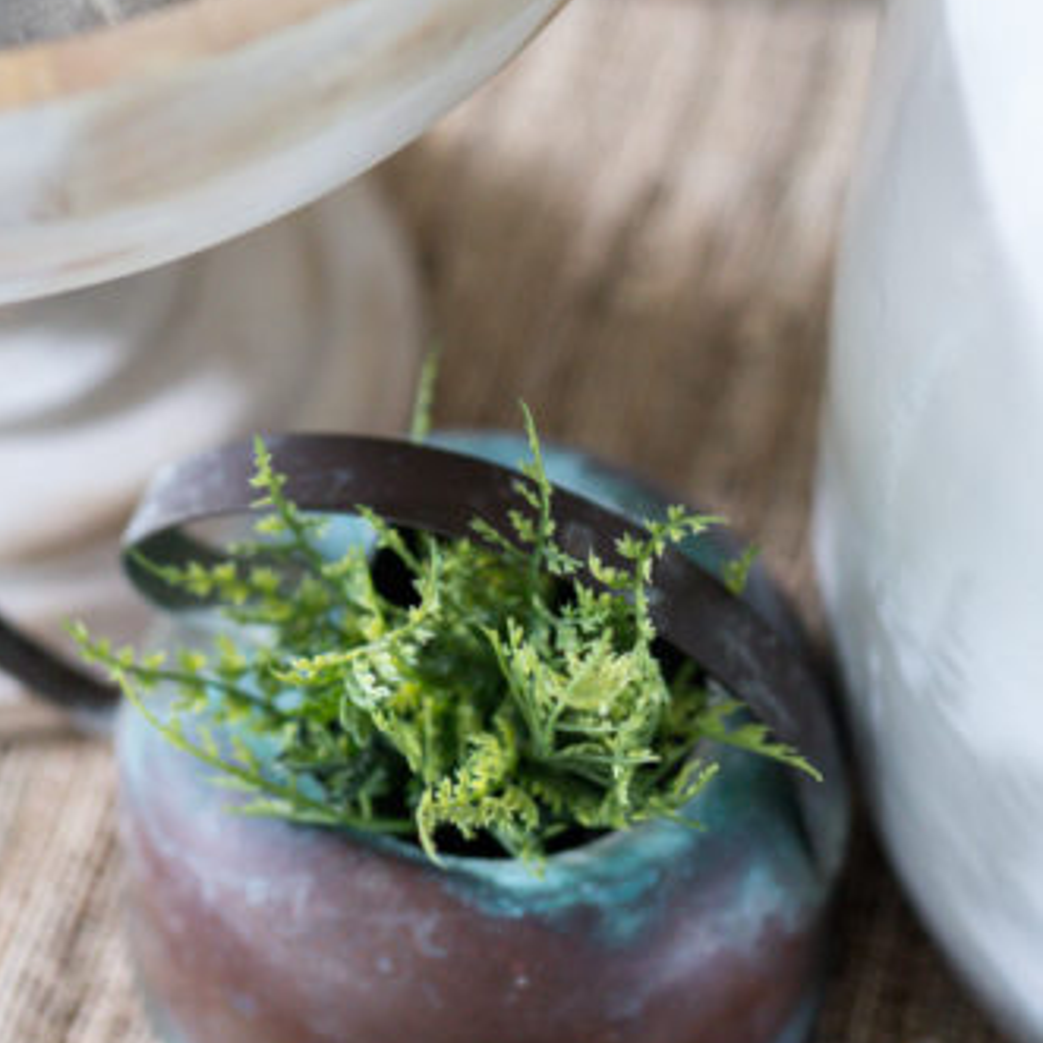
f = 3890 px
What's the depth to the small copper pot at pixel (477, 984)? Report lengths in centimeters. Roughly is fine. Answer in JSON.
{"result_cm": 55}
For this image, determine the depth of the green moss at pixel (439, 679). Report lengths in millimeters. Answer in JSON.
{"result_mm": 554}
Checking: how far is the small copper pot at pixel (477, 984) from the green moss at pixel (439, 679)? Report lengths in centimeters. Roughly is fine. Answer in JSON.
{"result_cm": 4}
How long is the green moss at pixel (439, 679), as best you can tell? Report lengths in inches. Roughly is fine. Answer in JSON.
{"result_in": 4}
